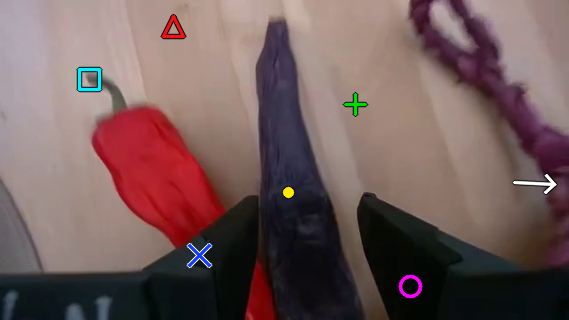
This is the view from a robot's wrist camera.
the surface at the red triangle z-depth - 15.0 cm
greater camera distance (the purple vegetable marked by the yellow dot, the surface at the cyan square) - the surface at the cyan square
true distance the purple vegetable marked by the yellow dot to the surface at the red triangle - 11.0 cm
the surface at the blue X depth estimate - 6.2 cm
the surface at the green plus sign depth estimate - 14.5 cm
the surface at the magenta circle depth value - 7.3 cm
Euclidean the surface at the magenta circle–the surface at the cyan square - 16.9 cm
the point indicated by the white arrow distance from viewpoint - 12.5 cm
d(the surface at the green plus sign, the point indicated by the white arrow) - 9.4 cm
